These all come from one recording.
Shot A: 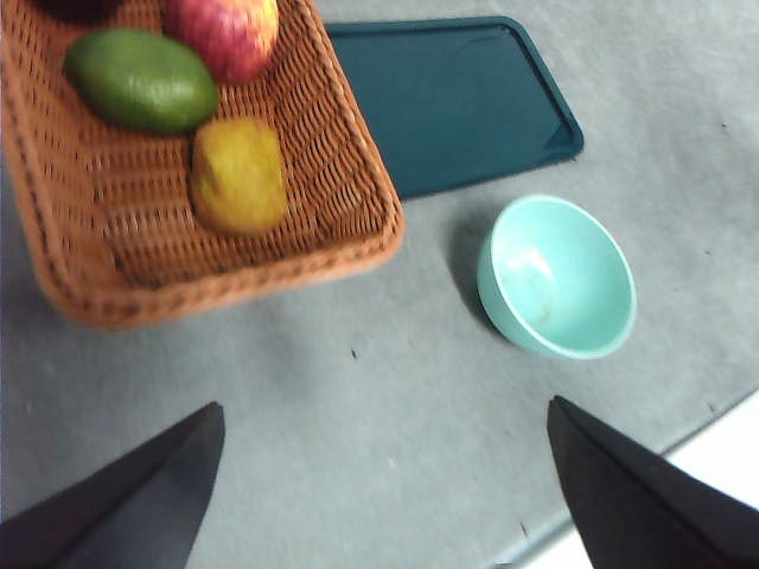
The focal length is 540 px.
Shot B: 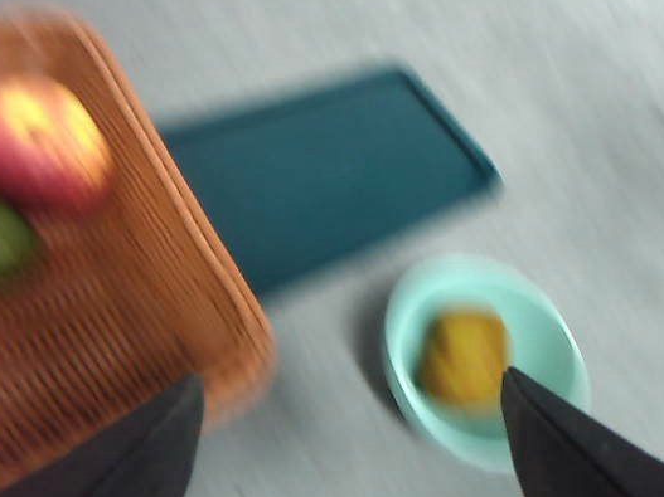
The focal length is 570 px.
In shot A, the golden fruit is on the left.
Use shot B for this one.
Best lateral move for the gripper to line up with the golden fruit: right.
